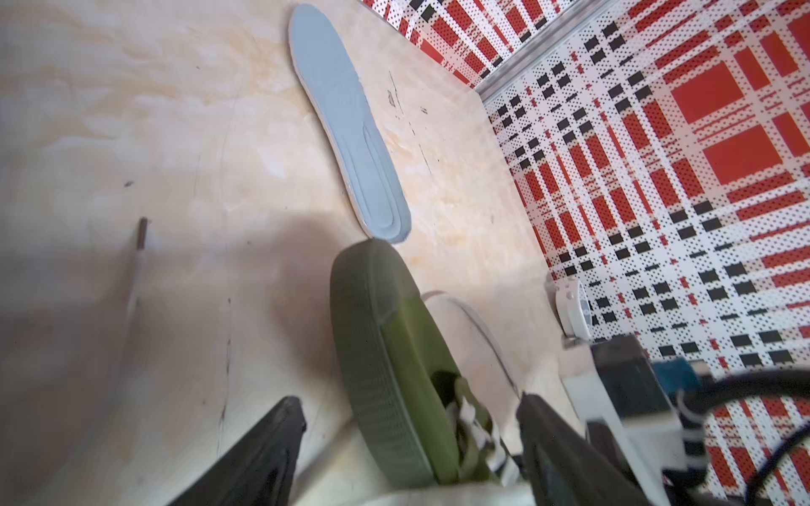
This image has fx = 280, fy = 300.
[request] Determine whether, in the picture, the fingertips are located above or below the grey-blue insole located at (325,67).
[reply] Below
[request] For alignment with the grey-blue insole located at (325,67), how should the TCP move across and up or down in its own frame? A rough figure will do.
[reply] Left 0.08 m; up 0.11 m
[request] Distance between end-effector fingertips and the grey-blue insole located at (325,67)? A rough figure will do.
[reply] Roughly 0.29 m
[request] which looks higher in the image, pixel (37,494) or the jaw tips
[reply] The jaw tips
